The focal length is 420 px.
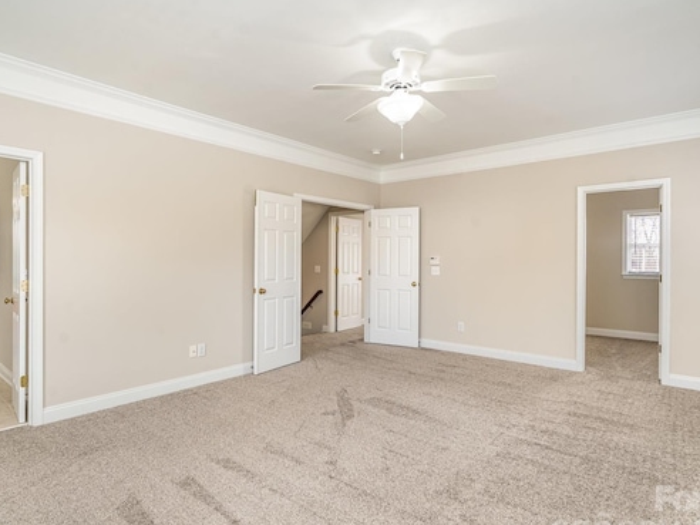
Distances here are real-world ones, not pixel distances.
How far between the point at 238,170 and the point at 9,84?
6.80ft

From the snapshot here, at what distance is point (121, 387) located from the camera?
378 centimetres

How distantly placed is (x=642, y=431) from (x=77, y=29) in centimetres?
495

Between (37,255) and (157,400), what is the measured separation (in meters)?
1.61

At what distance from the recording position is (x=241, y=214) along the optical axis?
15.6 ft

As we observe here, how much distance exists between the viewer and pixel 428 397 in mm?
4036

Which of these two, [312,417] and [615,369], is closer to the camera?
[312,417]

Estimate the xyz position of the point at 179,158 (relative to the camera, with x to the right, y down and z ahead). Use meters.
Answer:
(-1.71, -1.04, 4.20)

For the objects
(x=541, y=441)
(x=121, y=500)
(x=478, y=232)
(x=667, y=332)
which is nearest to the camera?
(x=121, y=500)

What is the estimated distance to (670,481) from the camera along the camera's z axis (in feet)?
8.28

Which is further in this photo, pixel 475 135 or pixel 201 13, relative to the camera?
pixel 475 135

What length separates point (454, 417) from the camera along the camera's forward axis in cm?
353

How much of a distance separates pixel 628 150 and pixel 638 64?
69.7 inches

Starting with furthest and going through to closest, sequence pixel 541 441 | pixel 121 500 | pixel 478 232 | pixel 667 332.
pixel 478 232 > pixel 667 332 > pixel 541 441 > pixel 121 500

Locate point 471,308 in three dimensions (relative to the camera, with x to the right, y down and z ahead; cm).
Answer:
(169, 63, 582)

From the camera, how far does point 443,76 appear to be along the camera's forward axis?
3358 mm

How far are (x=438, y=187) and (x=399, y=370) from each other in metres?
2.76

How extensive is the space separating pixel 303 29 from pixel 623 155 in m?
3.94

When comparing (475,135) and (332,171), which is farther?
(332,171)

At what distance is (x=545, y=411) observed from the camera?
3.68 m

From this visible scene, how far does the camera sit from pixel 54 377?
3390 millimetres

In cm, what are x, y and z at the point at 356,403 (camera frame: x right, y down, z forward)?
(6, 130, 386)

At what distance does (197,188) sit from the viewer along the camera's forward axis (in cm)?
435
